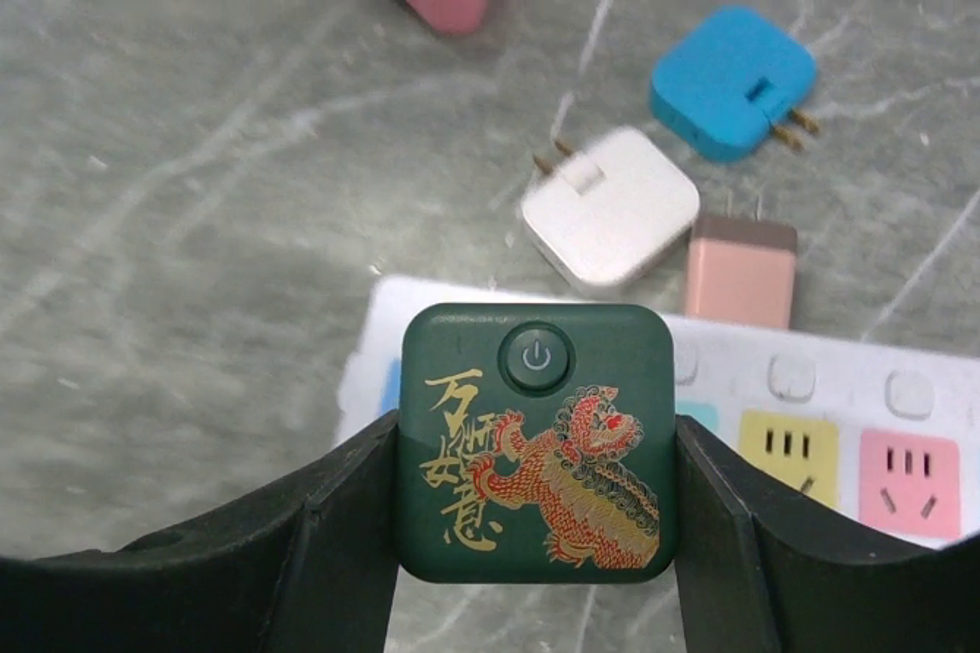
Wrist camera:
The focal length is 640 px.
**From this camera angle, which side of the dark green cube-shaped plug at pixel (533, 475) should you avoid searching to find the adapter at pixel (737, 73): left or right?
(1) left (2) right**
1

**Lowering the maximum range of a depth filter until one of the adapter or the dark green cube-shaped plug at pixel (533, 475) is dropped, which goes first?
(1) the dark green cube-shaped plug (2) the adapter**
2

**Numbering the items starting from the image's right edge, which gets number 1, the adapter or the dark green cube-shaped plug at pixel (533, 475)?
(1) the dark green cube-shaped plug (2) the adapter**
2

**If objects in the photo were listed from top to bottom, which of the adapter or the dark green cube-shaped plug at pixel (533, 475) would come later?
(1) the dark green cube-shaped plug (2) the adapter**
1

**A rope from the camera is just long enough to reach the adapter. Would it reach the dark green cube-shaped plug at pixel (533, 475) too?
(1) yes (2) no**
1

